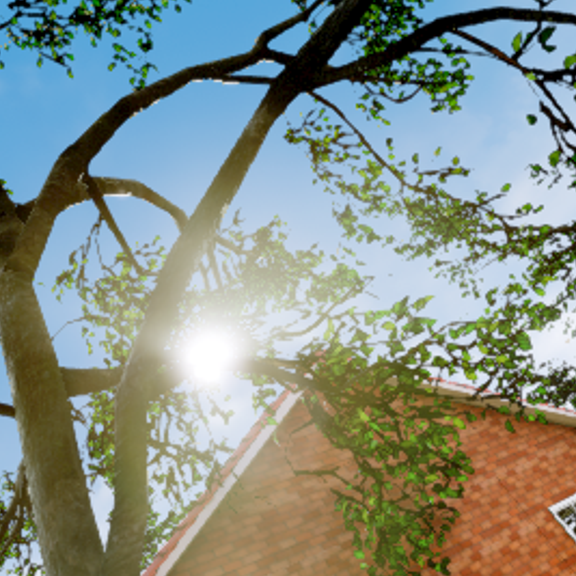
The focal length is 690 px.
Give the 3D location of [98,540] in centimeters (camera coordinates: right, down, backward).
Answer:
(-166, 220, -567)

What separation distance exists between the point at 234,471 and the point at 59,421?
13.4 feet

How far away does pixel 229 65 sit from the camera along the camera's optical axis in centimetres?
1139

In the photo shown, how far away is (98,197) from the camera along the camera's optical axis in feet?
33.1

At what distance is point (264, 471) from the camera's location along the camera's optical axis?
33.5ft

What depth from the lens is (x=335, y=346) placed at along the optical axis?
8330 millimetres

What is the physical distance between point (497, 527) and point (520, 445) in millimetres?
2240

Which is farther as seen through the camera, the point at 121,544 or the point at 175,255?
the point at 175,255

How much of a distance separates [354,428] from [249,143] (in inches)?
150

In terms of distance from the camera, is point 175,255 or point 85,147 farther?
point 85,147

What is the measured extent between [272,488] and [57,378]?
15.3 ft

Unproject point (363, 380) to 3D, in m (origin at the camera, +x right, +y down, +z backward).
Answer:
(0.93, 1.20, -8.61)

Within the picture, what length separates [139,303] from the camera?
12.2 meters

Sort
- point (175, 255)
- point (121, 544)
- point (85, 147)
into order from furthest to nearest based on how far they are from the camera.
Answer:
point (85, 147)
point (175, 255)
point (121, 544)

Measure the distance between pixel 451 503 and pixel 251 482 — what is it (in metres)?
3.51

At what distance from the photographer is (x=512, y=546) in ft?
35.6

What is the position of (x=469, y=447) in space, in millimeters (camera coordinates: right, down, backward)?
(3244, 2927, -12290)

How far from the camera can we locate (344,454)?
11.1 metres

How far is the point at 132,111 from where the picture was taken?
994cm

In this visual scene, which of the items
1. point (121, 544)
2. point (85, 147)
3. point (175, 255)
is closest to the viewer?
point (121, 544)

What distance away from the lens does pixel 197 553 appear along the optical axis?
8739mm

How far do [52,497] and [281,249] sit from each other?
12.9 m
